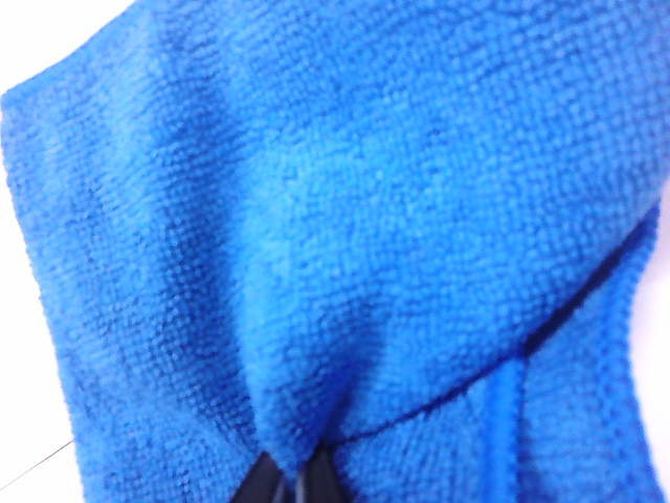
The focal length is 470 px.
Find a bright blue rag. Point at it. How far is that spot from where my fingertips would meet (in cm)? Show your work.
Where the fingertips would meet: at (296, 435), depth ≈ 9.6 cm
Bright blue rag: at (354, 225), depth ≈ 8.9 cm
Ahead = object depth - fingertip depth = 8.9 - 9.6 = -0.7 cm
Right of the fingertips ≈ 1.1 cm
Down from the fingertips ≈ -4.2 cm
Straight-line distance = sqrt(ahead^2 + right^2 + down^2) = sqrt((-0.7)^2 + 1.1^2 + (-4.2)^2) = 4.4 cm
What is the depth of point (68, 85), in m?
0.111
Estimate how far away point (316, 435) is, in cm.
9.2
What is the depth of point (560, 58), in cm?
8.1
